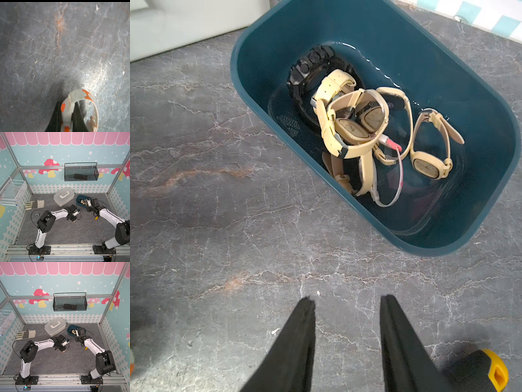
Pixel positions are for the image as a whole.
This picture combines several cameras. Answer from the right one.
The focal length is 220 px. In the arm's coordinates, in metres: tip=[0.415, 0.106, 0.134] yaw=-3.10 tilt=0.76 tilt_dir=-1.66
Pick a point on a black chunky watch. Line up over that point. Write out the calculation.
Black chunky watch: pixel (311, 67)
Spot straight below the gripper: (331, 284)
Gap right in the image ≈ -0.025 m
Gap up in the image ≈ 0.181 m
Image right, in the arm's axes = (cos(yaw), sin(yaw)) = (cos(-3.10), sin(-3.10)) = (-0.999, -0.042)
Image up, in the arm's axes = (-sin(yaw), cos(yaw)) = (0.042, -0.999)
Move = gap right · image right + gap up · image up = -0.025 · (-0.999, -0.042) + 0.181 · (0.042, -0.999) = (0.033, -0.180) m
Goal = tip + move = (0.415, 0.106) + (0.033, -0.180) = (0.448, -0.074) m
Distance to move = √(0.033² + (-0.180)²) = 0.183 m
Already lined up (within 0.02 m)? 0.183 ≥ 0.02, so no
